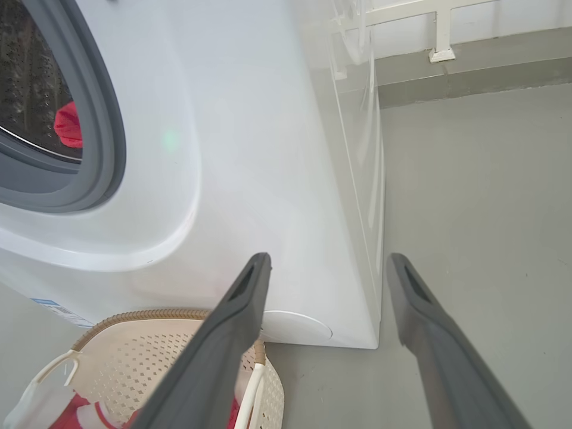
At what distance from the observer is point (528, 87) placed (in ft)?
2.25

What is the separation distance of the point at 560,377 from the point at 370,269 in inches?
10.30

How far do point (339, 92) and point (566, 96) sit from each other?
799mm

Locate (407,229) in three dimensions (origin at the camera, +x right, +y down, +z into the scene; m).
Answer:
(0.224, 0.028, 0.516)

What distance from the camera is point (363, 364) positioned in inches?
15.28

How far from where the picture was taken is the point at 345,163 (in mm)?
206

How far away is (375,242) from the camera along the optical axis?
1.222 feet

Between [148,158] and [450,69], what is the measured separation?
0.83 m

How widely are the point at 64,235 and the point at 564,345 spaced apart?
61.5 cm

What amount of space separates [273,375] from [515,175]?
55.6 centimetres

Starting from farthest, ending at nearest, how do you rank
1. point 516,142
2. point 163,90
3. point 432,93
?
point 432,93 > point 516,142 > point 163,90

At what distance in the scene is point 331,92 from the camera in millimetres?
172

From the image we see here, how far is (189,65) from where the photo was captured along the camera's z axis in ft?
0.51

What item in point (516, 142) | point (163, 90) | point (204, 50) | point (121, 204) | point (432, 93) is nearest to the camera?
point (204, 50)

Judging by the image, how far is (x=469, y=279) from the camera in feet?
1.36

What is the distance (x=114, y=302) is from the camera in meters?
0.45

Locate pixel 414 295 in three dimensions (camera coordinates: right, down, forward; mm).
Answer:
(35, 22, 77)

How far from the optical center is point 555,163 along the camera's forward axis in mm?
501

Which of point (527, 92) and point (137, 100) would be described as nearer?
point (137, 100)

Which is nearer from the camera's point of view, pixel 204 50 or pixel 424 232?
pixel 204 50

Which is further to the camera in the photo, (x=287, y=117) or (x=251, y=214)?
(x=251, y=214)

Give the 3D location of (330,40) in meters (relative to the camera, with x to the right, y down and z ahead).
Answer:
(0.027, -0.103, 0.170)

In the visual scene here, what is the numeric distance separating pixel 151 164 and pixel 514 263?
0.49 m
